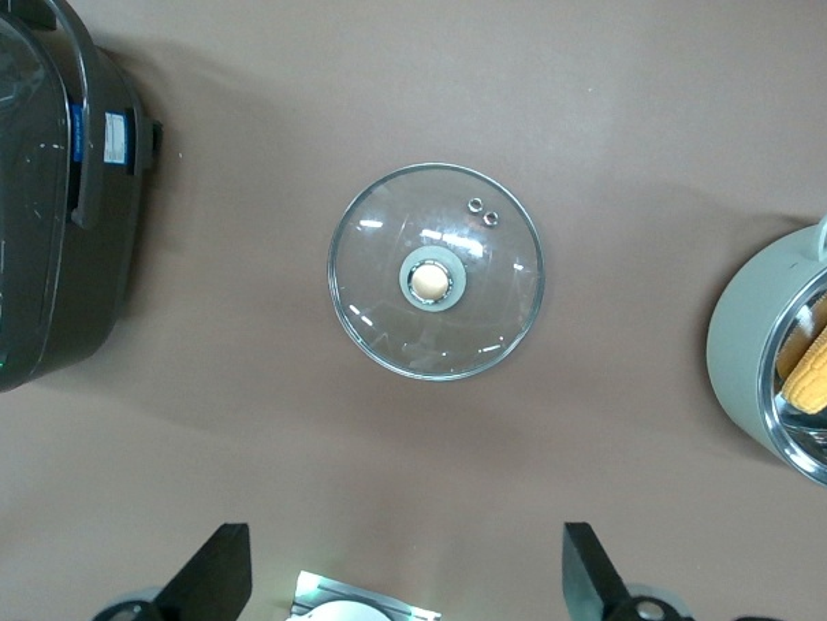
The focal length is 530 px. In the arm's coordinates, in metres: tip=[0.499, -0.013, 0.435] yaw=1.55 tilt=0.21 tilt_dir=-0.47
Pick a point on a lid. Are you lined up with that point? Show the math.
Lid: at (436, 290)
Where the gripper would land: (467, 282)
Gap right in the picture: about -0.029 m
Gap up in the picture: about 0.000 m
Picture right, in the arm's axes = (cos(yaw), sin(yaw)) = (cos(1.55), sin(1.55)) = (0.021, 1.000)
Picture up, in the arm's axes = (-sin(yaw), cos(yaw)) = (-1.000, 0.021)
Move = gap right * picture right + gap up * picture up = -0.029 * (0.021, 1.000) + 0.000 * (-1.000, 0.021) = (-0.001, -0.029) m
New position = tip + move = (0.499, -0.013) + (-0.001, -0.029) = (0.498, -0.042) m
Distance to move = sqrt((-0.001)^2 + (-0.029)^2) = 0.029 m
Lined up (within 0.02 m)? 0.029 >= 0.02, so no
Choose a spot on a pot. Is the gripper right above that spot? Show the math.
Pot: at (745, 363)
Where the gripper would land: (467, 282)
Gap right in the picture: about 0.260 m
Gap up in the picture: about -0.058 m
Picture right, in the arm's axes = (cos(yaw), sin(yaw)) = (cos(1.55), sin(1.55)) = (0.021, 1.000)
Picture up, in the arm's axes = (-sin(yaw), cos(yaw)) = (-1.000, 0.021)
Move = gap right * picture right + gap up * picture up = 0.260 * (0.021, 1.000) + (-0.058) * (-1.000, 0.021) = (0.063, 0.259) m
New position = tip + move = (0.499, -0.013) + (0.063, 0.259) = (0.562, 0.246) m
Distance to move = sqrt(0.063^2 + 0.259^2) = 0.267 m
Lined up (within 0.02 m)? 0.267 >= 0.02, so no
